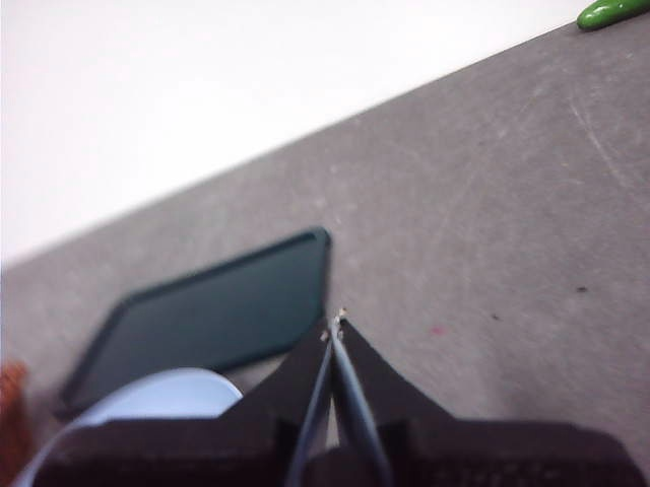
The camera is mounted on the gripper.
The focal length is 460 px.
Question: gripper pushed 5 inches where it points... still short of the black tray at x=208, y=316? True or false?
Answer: true

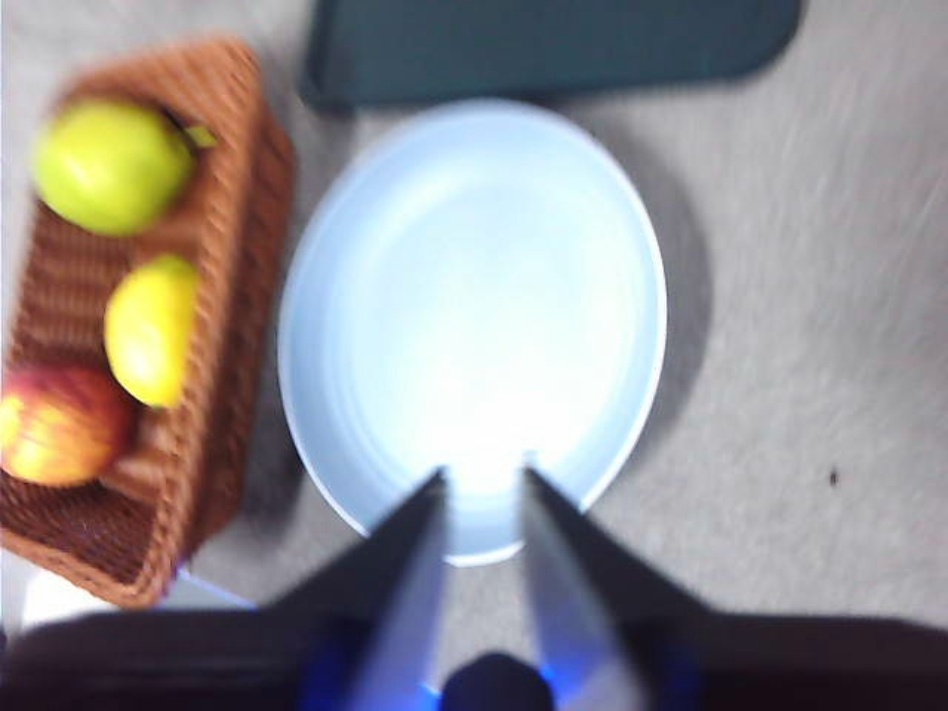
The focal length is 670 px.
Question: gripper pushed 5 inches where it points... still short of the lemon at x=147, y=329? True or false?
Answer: true

